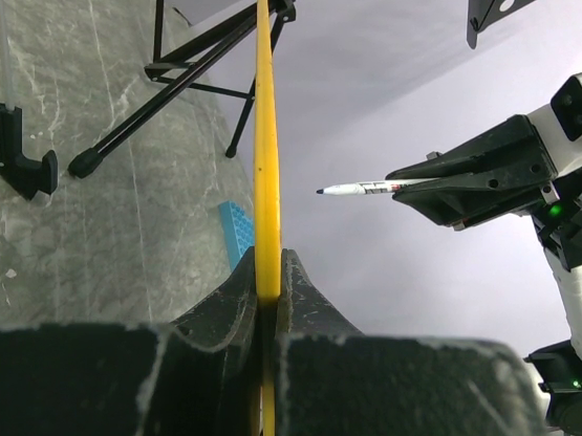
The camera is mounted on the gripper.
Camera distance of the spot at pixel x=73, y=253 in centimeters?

Around 32.4 cm

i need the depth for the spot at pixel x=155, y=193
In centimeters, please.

Around 47.6 cm

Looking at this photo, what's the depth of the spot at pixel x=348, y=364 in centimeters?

Around 3.3 cm

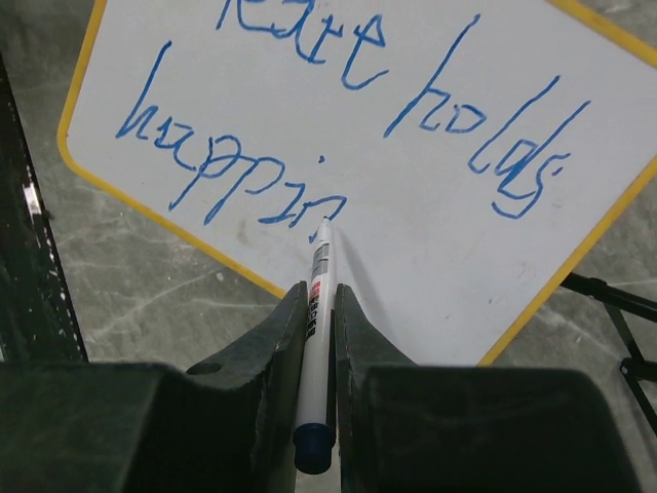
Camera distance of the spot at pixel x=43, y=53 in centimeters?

Around 38.5 cm

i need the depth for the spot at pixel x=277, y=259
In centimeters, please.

Around 23.8 cm

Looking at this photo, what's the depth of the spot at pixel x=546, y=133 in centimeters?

Around 19.9 cm

